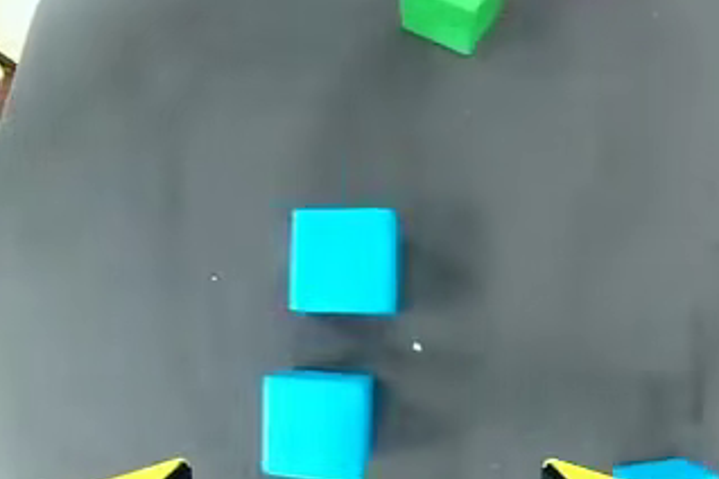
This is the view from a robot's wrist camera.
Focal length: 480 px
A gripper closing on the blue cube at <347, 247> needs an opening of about 3.1 centimeters.
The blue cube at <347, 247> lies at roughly 13.5 centimeters from the camera.
